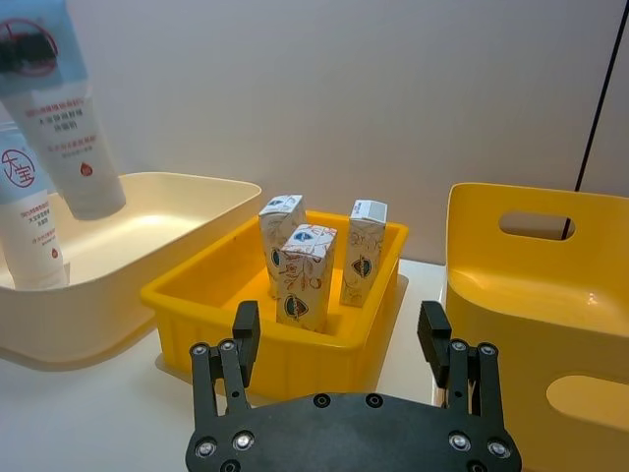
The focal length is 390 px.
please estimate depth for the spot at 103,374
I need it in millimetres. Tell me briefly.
The spot at 103,374 sits 315 millimetres from the camera.
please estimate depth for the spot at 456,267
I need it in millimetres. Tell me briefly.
The spot at 456,267 sits 487 millimetres from the camera.
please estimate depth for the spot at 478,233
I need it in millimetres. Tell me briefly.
The spot at 478,233 sits 467 millimetres from the camera.
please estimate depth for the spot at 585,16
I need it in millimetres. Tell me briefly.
The spot at 585,16 sits 377 millimetres from the camera.
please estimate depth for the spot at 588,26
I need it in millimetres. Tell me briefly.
The spot at 588,26 sits 379 millimetres from the camera.
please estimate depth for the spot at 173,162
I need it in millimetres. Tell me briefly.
The spot at 173,162 sits 624 millimetres from the camera.
